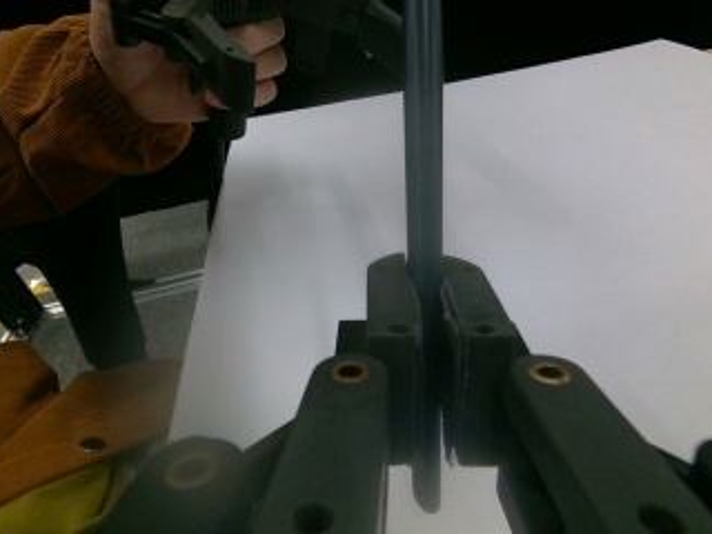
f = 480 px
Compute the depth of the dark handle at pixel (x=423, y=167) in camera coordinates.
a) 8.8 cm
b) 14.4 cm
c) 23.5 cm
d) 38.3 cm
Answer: a
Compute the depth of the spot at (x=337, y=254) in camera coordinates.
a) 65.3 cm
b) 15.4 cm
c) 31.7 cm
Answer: c
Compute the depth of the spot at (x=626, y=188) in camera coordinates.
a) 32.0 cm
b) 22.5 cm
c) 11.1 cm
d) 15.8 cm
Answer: a
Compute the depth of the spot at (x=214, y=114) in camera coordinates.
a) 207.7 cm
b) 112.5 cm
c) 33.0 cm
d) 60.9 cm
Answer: c
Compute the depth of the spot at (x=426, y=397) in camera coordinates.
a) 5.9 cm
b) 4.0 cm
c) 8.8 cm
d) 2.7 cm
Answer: c
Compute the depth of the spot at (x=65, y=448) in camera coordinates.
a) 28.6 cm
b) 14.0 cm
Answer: a
